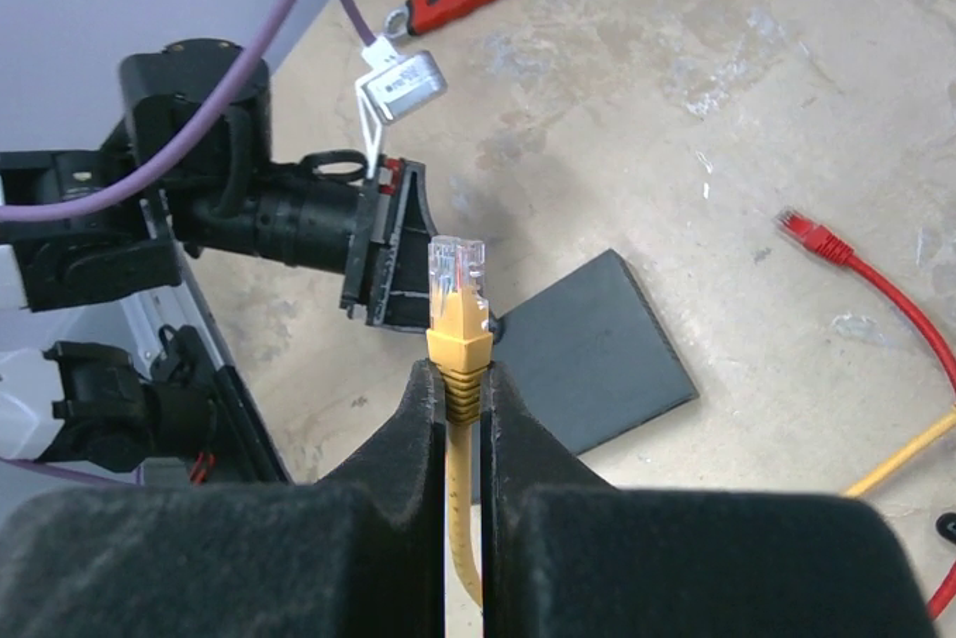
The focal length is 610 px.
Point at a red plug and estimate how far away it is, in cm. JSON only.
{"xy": [814, 237], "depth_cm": 32.8}
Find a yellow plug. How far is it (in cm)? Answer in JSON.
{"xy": [458, 334], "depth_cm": 13.4}
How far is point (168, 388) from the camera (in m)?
0.516
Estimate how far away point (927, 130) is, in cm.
32.0
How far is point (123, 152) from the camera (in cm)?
34.4
